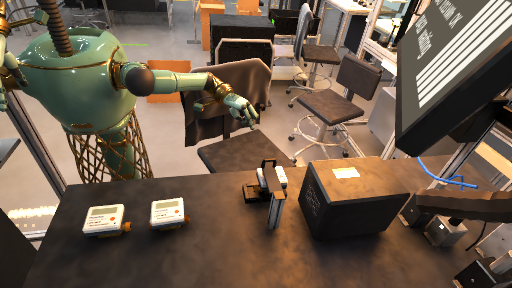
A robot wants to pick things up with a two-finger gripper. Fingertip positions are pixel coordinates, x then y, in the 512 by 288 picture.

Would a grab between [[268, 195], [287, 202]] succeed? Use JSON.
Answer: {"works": true}

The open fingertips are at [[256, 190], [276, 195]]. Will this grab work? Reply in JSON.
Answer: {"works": false, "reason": "finger_hits_object"}

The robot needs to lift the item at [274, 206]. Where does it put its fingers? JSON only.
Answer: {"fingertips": [[267, 199], [288, 204]]}

